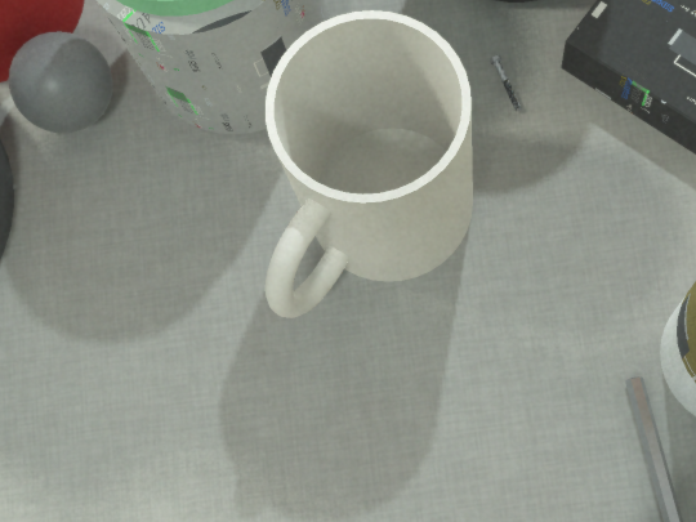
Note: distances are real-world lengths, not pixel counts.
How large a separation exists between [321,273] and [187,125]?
10.5 centimetres

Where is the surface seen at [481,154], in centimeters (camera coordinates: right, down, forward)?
(5.7, -4.6, 48.2)

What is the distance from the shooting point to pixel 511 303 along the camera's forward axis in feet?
1.519

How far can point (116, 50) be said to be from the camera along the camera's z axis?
20.29 inches

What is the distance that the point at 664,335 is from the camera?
1.457 ft

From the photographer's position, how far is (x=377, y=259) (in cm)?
44.0

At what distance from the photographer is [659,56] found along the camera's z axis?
45.6cm

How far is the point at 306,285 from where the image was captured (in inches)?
17.35

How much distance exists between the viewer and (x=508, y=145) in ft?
1.581

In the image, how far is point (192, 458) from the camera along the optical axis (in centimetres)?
46.0

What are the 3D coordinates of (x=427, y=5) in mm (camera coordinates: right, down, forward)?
(35, -114, 504)

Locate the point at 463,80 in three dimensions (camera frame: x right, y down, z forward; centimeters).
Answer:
(3.9, -6.1, 38.2)

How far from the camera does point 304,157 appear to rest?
451mm
